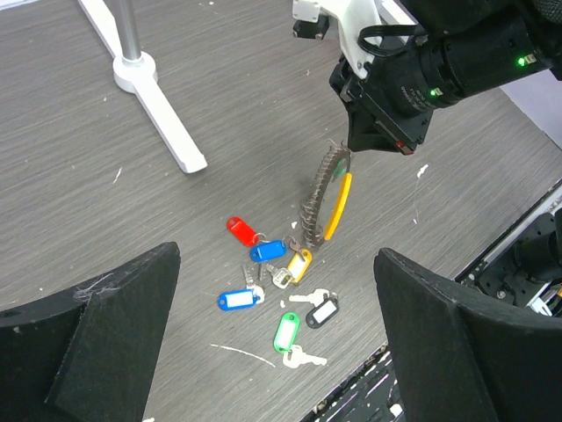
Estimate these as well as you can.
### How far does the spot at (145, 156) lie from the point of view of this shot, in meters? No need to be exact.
0.46 meters.

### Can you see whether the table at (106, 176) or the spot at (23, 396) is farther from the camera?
The table at (106, 176).

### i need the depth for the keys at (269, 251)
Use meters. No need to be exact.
0.44 meters.

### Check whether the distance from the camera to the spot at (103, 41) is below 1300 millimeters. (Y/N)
Y.

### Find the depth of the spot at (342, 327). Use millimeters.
429 millimeters.

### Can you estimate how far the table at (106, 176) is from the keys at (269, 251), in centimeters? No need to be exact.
23 centimeters.

